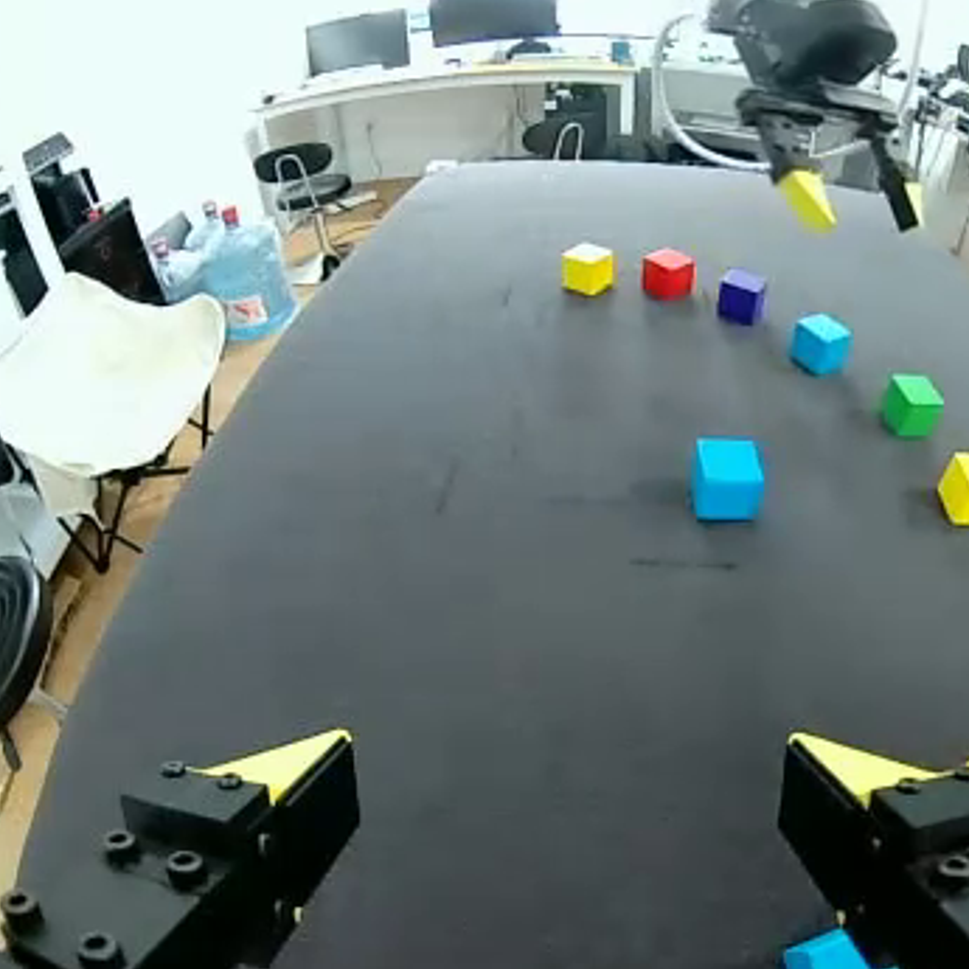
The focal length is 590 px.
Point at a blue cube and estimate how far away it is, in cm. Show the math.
Position in the image: (728, 473)
Edges: (727, 439), (727, 521)
Span in the image = 521 - 439 = 82 px
Real span ≈ 4.2 cm
Depth = focal length · real span / span in the image = 590 · 4.2 / 82 = 30.2 cm
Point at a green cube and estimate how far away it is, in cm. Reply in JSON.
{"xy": [911, 400], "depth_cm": 32.2}
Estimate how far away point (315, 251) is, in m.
2.235
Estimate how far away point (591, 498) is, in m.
0.313
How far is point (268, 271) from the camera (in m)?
1.714
